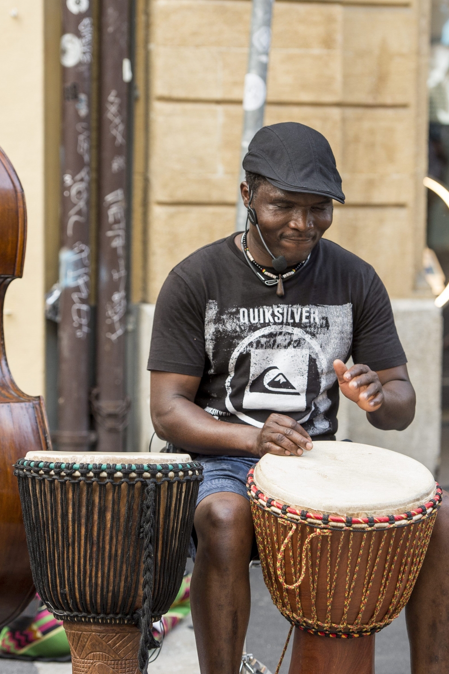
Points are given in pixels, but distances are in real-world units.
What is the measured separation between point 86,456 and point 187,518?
0.90 ft

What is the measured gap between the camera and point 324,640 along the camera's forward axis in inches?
204

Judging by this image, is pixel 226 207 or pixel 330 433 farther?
pixel 226 207

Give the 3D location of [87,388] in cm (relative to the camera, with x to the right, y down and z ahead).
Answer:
(-64, 24, 1133)

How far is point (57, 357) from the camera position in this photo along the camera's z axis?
450 inches

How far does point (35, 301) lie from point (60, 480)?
6.31m

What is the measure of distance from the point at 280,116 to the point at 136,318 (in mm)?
1173

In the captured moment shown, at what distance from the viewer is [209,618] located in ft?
16.8

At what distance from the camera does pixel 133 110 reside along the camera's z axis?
11.4 metres

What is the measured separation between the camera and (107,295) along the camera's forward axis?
1133cm

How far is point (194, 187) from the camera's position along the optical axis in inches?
448

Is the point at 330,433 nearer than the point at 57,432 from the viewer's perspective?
Yes

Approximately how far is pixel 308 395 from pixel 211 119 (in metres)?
5.57

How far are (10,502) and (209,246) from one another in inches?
36.4

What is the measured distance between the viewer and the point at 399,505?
499 centimetres

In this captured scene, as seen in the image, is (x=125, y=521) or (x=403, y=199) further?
(x=403, y=199)

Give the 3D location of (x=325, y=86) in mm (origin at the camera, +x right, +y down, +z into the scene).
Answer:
(480, -1188, 11518)

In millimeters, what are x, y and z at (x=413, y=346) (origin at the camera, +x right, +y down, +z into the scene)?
(919, 47, 11798)

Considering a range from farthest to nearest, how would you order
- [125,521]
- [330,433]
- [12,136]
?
[12,136], [330,433], [125,521]

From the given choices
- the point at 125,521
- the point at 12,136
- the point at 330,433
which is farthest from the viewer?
the point at 12,136

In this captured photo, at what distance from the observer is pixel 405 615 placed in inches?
212

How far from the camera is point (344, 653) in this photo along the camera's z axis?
5.20 meters

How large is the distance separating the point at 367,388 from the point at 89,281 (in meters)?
6.11
